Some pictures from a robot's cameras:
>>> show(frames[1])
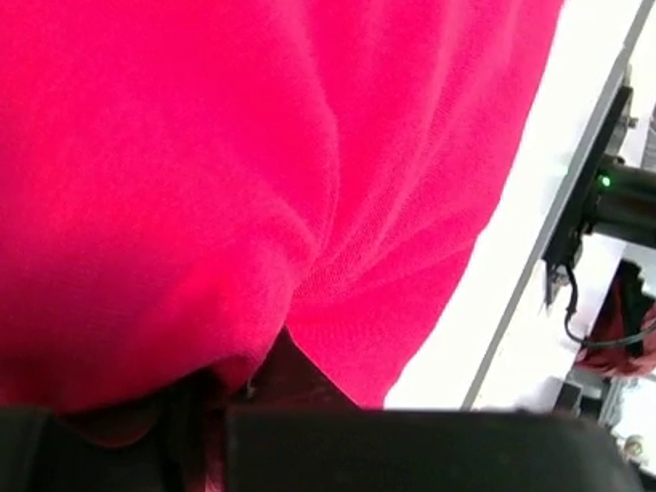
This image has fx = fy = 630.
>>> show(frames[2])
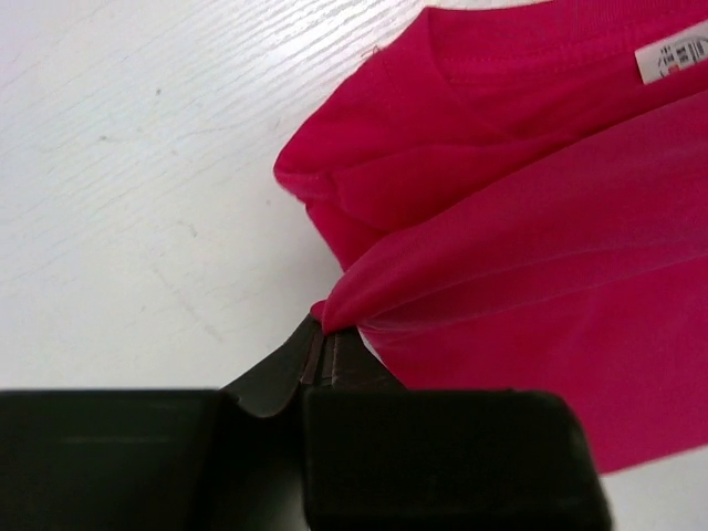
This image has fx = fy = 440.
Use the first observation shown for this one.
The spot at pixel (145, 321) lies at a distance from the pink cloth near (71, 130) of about 0.031 metres.
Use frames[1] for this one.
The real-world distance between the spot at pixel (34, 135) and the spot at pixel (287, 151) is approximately 0.046 metres.
